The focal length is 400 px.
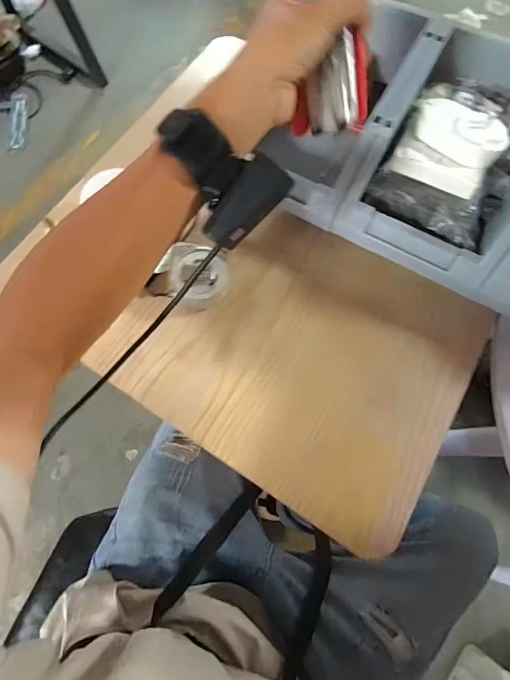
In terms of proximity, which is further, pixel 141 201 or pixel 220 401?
pixel 220 401

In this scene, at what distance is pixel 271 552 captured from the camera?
1.853ft

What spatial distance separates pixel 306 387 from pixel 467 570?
0.406 metres

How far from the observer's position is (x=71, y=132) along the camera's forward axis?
1.382 meters

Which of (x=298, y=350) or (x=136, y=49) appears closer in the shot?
(x=298, y=350)

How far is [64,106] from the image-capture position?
4.491 ft

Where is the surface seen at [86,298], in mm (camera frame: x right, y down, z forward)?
(-112, -29, 253)

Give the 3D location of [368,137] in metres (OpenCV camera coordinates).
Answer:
(0.105, -0.193, 0.362)

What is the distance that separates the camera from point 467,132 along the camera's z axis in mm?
381

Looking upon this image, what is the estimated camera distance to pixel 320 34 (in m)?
0.258

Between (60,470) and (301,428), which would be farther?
(60,470)

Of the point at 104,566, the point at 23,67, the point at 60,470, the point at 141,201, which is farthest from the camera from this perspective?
the point at 23,67

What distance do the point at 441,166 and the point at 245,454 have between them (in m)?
0.340

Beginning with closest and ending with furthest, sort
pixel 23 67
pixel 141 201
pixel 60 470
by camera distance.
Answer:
pixel 141 201, pixel 60 470, pixel 23 67

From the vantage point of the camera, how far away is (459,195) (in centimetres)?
38.8

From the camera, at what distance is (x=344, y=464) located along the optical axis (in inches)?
15.32

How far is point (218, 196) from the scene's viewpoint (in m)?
0.271

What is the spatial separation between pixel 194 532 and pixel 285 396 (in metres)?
0.256

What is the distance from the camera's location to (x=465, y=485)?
35.52 inches

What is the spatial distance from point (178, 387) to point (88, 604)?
0.967 feet

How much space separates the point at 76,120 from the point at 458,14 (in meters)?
1.616

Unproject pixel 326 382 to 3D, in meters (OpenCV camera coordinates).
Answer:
(0.071, 0.040, 0.414)

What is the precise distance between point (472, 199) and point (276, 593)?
50.6 centimetres
